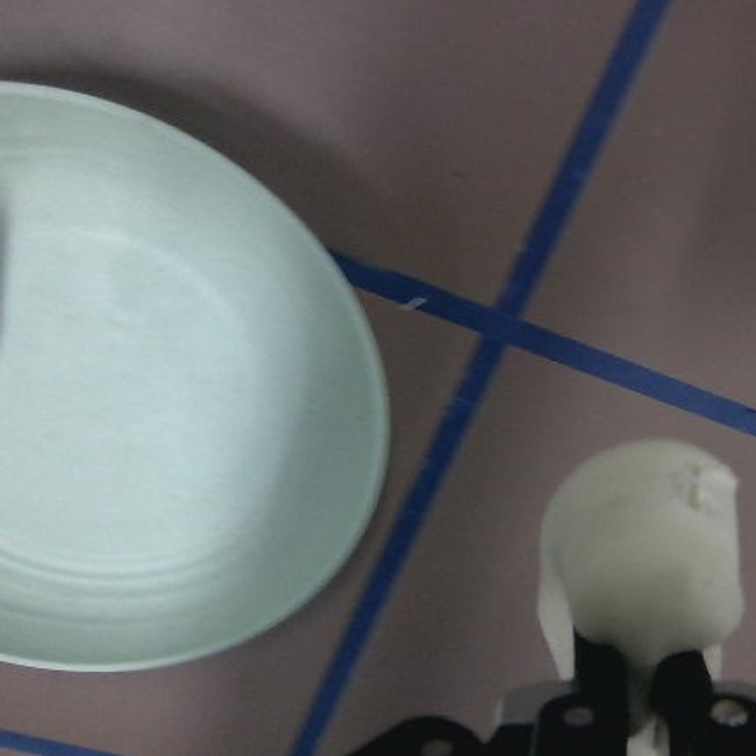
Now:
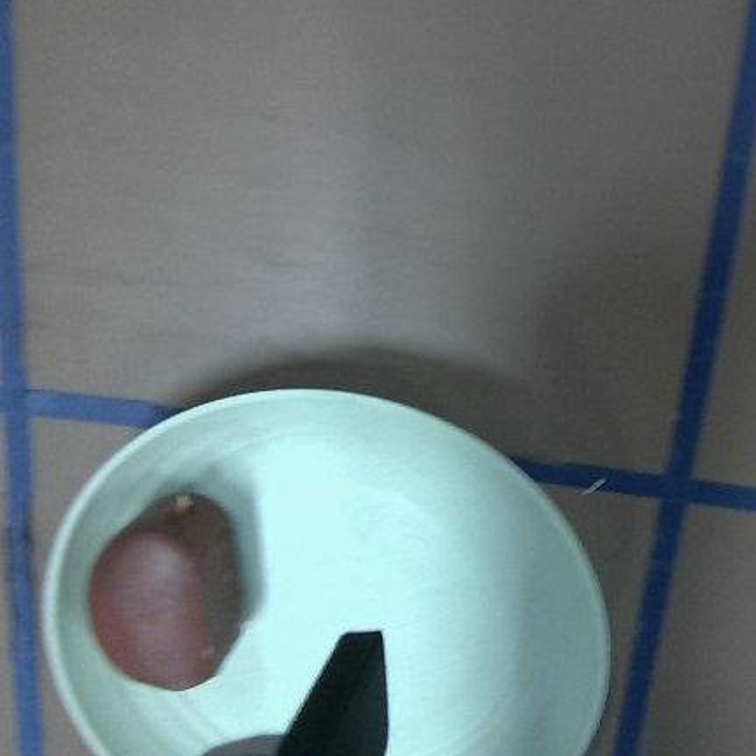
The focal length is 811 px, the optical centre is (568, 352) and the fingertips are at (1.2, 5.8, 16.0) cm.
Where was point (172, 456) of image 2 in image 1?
out of view
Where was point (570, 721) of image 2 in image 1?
[322, 547]
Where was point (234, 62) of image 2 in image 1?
out of view
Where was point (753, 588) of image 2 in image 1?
[552, 447]
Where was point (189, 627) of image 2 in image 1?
out of view
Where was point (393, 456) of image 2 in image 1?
[188, 214]
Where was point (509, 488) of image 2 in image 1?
[317, 282]
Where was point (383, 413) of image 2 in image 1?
[185, 153]
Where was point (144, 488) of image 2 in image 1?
out of view
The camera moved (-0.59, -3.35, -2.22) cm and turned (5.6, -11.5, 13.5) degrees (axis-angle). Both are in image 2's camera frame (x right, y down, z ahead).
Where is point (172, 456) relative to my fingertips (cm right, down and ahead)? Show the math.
In image 1: out of view, so can't triangulate
Depth by eye ≈ 28.6 cm
Right of the camera = (x − centre x) × depth / focal length = (172 − 568) × 28.6 / 811 = -14.0 cm
Down from the camera = (y − centre y) × depth / focal length = (456 − 352) × 28.6 / 811 = 3.7 cm
Offset = (right, down, depth) − fingertips = (-14.0, 3.7, 28.6) − (1.2, 5.8, 16.0) = (-15.2, -2.1, 12.6) cm
Between the fingers? no
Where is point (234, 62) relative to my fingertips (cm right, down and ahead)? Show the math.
In image 1: out of view, so can't triangulate
Depth by eye ≈ 26.3 cm
Right of the camera = (x − centre x) × depth / focal length = (234 − 568) × 26.3 / 811 = -10.8 cm
Down from the camera = (y − centre y) × depth / focal length = (62 − 352) × 26.3 / 811 = -9.4 cm
Offset = (right, down, depth) − fingertips = (-10.8, -9.4, 26.3) − (1.2, 5.8, 16.0) = (-12.0, -15.2, 10.3) cm
Between the fingers? no
